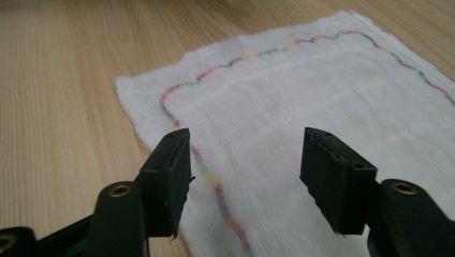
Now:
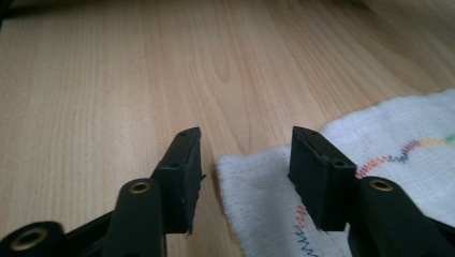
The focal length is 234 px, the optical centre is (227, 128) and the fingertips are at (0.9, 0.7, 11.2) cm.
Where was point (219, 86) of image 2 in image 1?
[120, 44]
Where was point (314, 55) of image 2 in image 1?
[185, 21]
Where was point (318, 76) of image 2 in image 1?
[186, 32]
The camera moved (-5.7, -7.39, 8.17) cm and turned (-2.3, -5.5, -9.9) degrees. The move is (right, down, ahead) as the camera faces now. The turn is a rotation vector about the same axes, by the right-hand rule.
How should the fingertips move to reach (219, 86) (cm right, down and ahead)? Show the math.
Same point in image 1: (120, 44)
Lens distortion: small
With the camera's turn undone = (120, 44) rotated by (2.3, 5.5, 9.9) degrees = (161, 21)
Disparity in y = 21 - 86 = -65 px
Pixels from centre = 21 - 128 = -107 px
Depth = (focal length * move down - pixels from centre * move ahead) / disparity = (234 * (-7.39) - (-107) * 8.17) / (-65) = (-1729.26 - (-874.19)) / (-65) = -855.07 / (-65) = 13.2 cm
Right of the camera = (x - centre x) * depth / focal length = (219 - 227) * 13.2 / 234 = -0.5 cm
Down from the camera = (y - centre y) * depth / focal length = (86 - 128) * 13.2 / 234 = -2.4 cm
Offset = (right, down, depth) - fingertips = (-0.5, -2.4, 13.2) - (0.9, 0.7, 11.2) = (-1.4, -3.1, 2.0) cm
Would closing now pinch that exact spot? no
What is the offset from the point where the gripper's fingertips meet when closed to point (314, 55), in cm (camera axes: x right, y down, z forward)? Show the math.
Same point in image 1: (185, 21)
Lens distortion: small
With the camera's turn undone = (185, 21) rotated by (2.3, 5.5, 9.9) degrees = (227, 7)
Disparity in x = 227 - 314 = -87 px
Pixels from centre = 227 - 227 = 0 px
Depth = (focal length * move right - pixels from centre * move ahead) / disparity = (234 * (-5.7) - 0 * 8.17) / (-87) = (-1333.8 - 0) / (-87) = -1333.8 / (-87) = 15.3 cm
Right of the camera = (x - centre x) * depth / focal length = (314 - 227) * 15.3 / 234 = 5.7 cm
Down from the camera = (y - centre y) * depth / focal length = (55 - 128) * 15.3 / 234 = -4.8 cm
Offset = (right, down, depth) - fingertips = (5.7, -4.8, 15.3) - (0.9, 0.7, 11.2) = (4.8, -5.5, 4.1) cm
Would closing now pinch that exact spot? no
